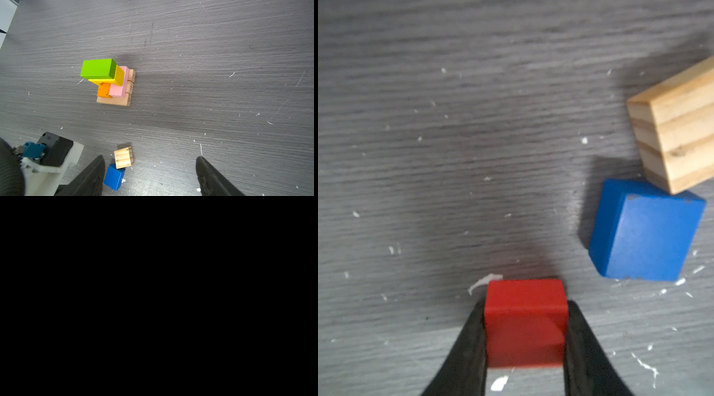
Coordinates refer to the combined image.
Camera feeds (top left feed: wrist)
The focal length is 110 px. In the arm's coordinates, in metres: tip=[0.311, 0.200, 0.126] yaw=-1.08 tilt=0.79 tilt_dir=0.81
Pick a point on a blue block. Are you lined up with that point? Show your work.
Blue block: pixel (114, 176)
Going straight down, the gripper lands at: (168, 145)
Offset right in the picture: about -0.096 m
Offset up in the picture: about -0.050 m
Picture right, in the arm's axes = (cos(yaw), sin(yaw)) = (cos(-1.08), sin(-1.08)) = (0.471, -0.882)
Picture up, in the arm's axes = (-sin(yaw), cos(yaw)) = (0.882, 0.471)
Move = offset right * picture right + offset up * picture up = -0.096 * (0.471, -0.882) + (-0.050) * (0.882, 0.471) = (-0.089, 0.061) m
Goal = tip + move = (0.311, 0.200) + (-0.089, 0.061) = (0.222, 0.261) m
Distance to move = sqrt((-0.089)^2 + 0.061^2) = 0.108 m
Lined up (within 0.02 m)? 0.108 >= 0.02, so no
